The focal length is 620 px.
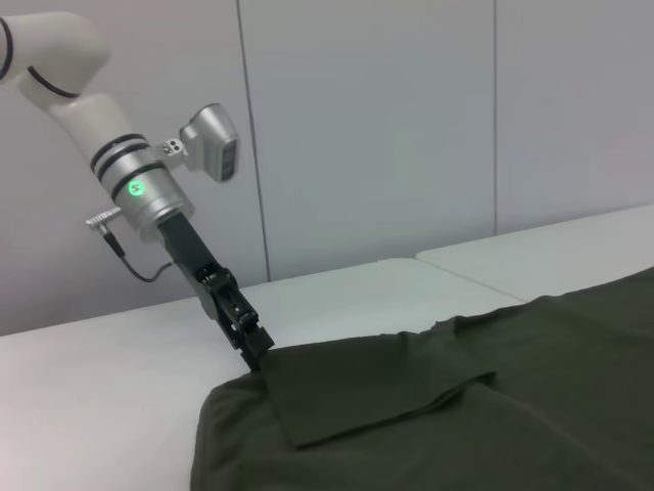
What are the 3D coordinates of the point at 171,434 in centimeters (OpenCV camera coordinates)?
(-12.8, 14.9, 49.4)

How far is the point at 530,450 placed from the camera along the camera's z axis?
41.9 cm

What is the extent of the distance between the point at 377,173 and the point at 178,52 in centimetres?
33.4

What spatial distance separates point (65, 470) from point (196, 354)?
203 millimetres

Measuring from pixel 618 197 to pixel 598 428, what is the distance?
784mm

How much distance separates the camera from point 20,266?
79.5 cm

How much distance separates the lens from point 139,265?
852mm

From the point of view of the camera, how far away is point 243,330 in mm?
565

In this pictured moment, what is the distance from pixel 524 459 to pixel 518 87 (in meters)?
0.733

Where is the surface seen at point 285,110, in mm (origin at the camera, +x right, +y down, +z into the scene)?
(-67, -192, 876)

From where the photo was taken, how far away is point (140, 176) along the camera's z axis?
56.2 centimetres

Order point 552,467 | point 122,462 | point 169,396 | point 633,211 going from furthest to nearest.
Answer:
point 633,211 > point 169,396 > point 122,462 > point 552,467

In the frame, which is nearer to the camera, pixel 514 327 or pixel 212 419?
pixel 212 419

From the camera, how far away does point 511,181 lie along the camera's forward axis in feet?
3.409

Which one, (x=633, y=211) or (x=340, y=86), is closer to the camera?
(x=340, y=86)

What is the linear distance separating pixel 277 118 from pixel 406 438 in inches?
21.62

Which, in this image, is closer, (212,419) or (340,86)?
(212,419)

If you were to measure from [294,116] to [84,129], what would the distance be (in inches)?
14.65

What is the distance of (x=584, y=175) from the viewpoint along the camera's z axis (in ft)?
3.568

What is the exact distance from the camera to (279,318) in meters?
0.726

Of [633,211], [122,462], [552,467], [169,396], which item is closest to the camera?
[552,467]

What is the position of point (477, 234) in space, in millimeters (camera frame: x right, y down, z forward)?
(242, -20, 1039)

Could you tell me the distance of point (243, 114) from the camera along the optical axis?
33.74 inches
